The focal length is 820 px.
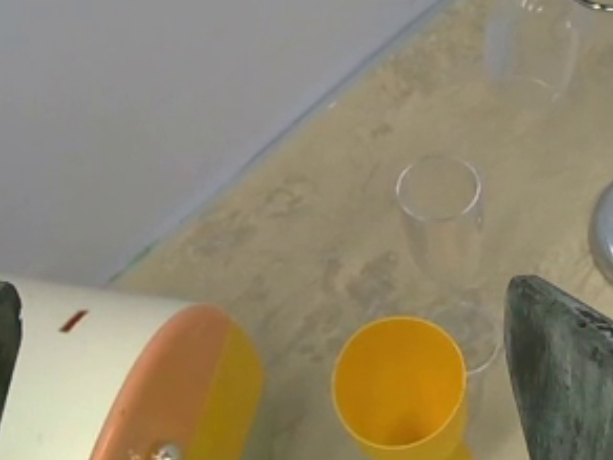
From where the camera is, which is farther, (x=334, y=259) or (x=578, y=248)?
(x=334, y=259)

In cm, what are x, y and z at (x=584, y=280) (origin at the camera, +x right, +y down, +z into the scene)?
(23.7, 4.2, 70.1)

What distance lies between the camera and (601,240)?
2.312 ft

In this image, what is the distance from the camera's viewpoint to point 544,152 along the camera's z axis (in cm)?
78.5

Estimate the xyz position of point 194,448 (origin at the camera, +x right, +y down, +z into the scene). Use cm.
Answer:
(-6.8, 13.1, 50.4)

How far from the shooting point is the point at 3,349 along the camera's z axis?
143 mm

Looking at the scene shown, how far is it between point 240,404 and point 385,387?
0.098 m

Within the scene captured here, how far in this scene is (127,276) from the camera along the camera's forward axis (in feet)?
2.646

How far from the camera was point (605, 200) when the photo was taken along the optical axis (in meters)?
0.727

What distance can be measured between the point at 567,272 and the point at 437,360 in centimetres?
22.8

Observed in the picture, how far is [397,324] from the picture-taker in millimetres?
530

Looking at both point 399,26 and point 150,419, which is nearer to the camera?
point 150,419

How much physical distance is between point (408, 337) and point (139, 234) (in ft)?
1.236

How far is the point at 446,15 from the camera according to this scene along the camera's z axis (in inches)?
36.35

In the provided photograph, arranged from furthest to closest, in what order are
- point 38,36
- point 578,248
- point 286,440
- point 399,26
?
point 399,26 → point 578,248 → point 286,440 → point 38,36

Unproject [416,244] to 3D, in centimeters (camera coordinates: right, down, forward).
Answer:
(7.5, 0.9, 55.9)

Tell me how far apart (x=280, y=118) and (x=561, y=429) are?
2.536 ft

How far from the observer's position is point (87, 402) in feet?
1.439

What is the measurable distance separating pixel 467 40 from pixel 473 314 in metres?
0.341

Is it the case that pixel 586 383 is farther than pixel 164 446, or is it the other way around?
pixel 164 446

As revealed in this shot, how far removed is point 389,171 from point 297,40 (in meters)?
0.167

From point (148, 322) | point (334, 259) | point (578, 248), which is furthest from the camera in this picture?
point (334, 259)

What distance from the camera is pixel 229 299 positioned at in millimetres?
764
